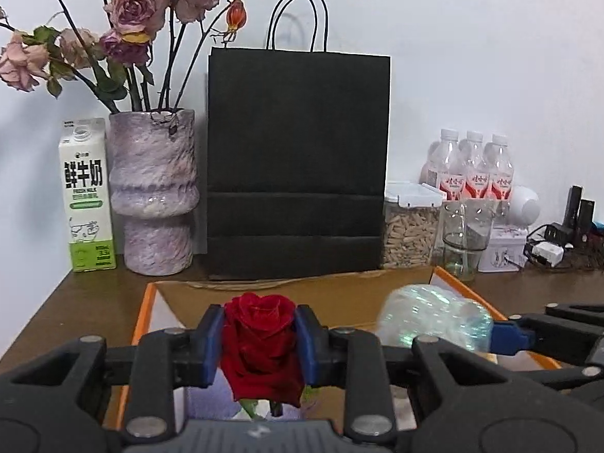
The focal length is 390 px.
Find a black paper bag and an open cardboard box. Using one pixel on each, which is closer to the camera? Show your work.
Black paper bag: at (297, 163), depth ~ 53.2 cm
Open cardboard box: at (182, 302), depth ~ 39.7 cm
Depths: 39.7 < 53.2
Closer: open cardboard box
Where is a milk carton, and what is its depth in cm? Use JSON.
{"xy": [87, 195], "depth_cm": 53.8}
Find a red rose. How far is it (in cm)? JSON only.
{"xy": [261, 347], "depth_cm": 13.3}
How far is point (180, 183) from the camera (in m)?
0.532
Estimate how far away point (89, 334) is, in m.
0.410
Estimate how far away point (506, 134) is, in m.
0.647
